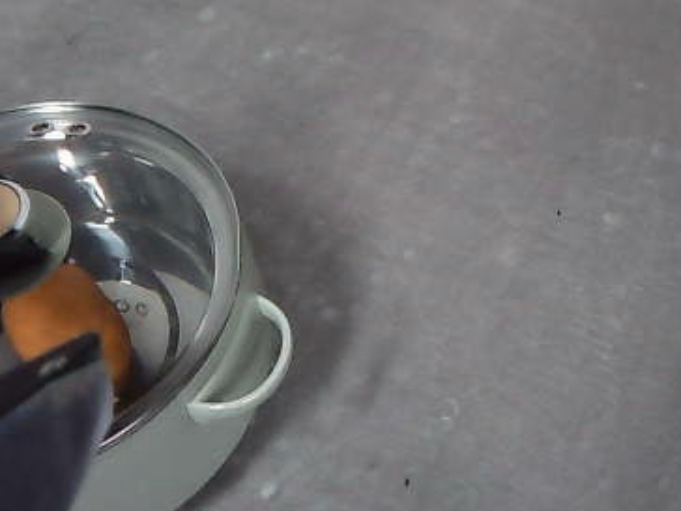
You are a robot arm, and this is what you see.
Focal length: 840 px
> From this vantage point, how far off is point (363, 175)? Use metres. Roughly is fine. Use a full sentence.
In this image, the depth of point (363, 175) is roughly 0.67 metres.
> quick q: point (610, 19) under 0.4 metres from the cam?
nope
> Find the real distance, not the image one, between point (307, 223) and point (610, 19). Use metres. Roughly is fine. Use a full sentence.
The segment joining point (307, 223) and point (610, 19) has a length of 0.35 metres.
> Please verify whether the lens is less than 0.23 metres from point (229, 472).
nope
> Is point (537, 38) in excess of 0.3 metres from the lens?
yep
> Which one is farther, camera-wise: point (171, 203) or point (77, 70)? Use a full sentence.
In this photo, of point (171, 203) and point (77, 70), the more distant one is point (77, 70).
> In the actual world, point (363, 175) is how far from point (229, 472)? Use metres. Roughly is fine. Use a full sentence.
distance from point (363, 175) to point (229, 472) is roughly 0.25 metres
